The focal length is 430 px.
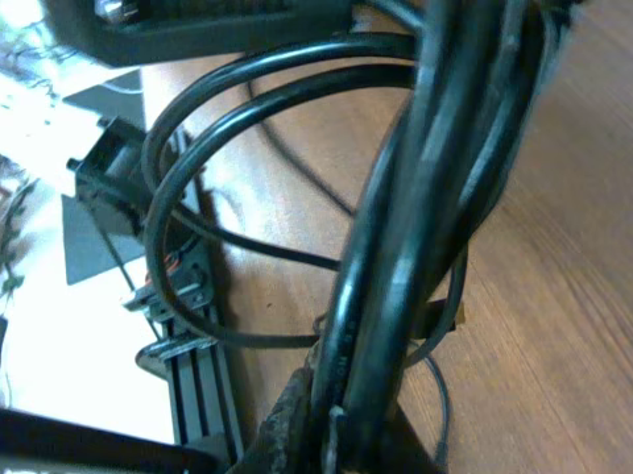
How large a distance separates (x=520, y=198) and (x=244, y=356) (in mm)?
337

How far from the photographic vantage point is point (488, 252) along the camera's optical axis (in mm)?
431

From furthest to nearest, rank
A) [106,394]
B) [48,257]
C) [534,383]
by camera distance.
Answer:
[48,257]
[106,394]
[534,383]

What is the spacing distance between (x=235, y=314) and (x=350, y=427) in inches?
15.84

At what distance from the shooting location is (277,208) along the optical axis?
0.525 meters

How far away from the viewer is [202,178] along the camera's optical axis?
0.580 metres

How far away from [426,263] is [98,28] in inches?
4.30

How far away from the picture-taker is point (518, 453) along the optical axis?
33.3 cm

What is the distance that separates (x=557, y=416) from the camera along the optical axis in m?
0.340

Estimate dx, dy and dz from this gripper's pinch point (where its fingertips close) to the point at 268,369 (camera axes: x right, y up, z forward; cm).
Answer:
(-5.3, -9.4, 32.5)

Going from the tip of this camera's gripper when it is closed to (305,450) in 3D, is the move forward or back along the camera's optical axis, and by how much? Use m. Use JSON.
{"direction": "back", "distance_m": 0.031}

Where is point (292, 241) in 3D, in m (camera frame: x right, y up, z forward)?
(-0.027, -0.005, 0.494)

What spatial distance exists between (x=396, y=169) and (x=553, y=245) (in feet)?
1.379

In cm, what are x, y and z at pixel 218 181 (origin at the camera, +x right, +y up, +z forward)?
(-12.8, 7.4, 57.2)

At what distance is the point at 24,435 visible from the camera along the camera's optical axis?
0.664 feet

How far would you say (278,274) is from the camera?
47.5 centimetres

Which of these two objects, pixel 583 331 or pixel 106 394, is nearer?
pixel 583 331

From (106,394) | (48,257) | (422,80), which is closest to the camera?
(422,80)

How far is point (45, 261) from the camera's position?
5.606ft

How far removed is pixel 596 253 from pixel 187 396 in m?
0.417

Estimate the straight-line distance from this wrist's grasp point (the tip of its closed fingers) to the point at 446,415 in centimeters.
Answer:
30.9

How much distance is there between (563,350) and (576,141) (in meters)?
0.257

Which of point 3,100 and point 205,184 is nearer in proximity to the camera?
point 3,100

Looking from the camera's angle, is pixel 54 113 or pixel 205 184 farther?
pixel 205 184

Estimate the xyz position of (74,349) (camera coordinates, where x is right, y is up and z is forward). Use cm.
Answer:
(-79.5, -37.2, 146.3)

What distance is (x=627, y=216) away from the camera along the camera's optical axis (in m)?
0.416

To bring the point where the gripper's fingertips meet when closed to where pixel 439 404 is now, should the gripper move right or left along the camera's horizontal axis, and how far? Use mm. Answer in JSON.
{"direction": "right", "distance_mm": 101}
